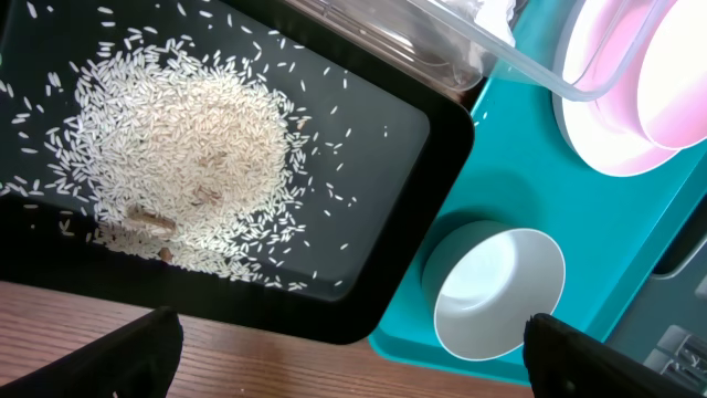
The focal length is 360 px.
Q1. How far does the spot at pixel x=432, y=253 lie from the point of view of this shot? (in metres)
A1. 0.301 m

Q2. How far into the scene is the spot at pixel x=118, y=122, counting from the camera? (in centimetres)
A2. 20.6 cm

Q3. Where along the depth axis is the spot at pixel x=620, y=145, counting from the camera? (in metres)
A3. 0.317 m

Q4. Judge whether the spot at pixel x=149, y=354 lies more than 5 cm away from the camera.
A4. Yes

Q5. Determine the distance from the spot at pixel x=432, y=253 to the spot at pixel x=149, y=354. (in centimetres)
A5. 24.7 cm

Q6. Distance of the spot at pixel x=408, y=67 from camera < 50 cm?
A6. Yes

